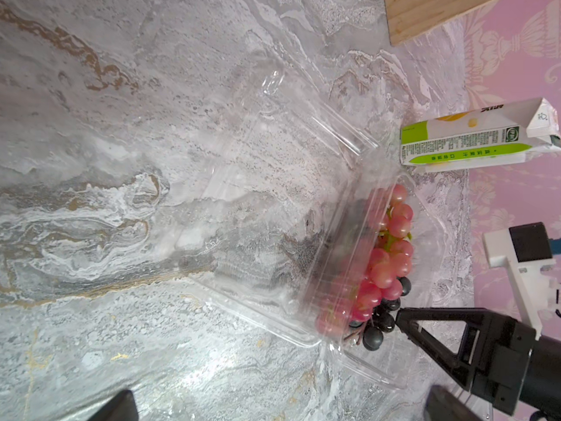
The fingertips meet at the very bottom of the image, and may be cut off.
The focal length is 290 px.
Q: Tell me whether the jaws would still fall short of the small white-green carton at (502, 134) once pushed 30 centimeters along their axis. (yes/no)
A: no
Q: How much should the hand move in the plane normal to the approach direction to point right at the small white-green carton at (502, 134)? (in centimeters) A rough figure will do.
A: right by 21 centimeters / up by 4 centimeters
